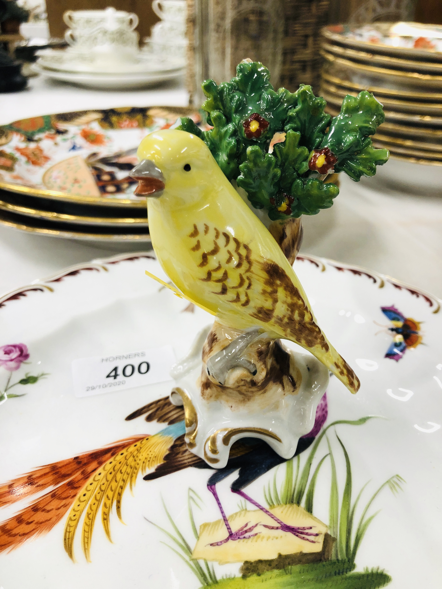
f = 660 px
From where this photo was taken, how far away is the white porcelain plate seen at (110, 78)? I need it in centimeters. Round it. 78 cm
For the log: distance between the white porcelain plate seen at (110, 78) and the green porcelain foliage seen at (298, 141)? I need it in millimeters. 575 mm
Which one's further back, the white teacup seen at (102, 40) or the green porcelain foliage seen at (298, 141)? The white teacup
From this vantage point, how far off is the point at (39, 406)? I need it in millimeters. 330 mm
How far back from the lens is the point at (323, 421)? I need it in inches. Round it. 13 in
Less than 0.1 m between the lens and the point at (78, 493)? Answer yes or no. No
